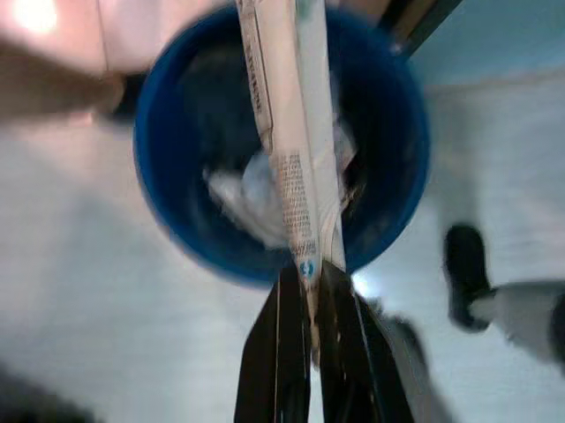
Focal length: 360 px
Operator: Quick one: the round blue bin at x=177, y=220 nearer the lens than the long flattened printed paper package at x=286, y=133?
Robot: Nope.
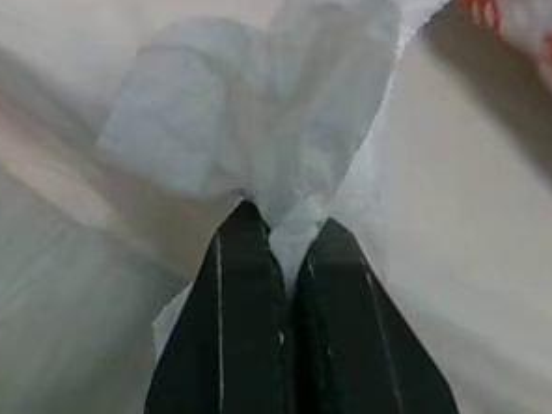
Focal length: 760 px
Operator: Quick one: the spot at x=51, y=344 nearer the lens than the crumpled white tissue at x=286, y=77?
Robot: Nope.
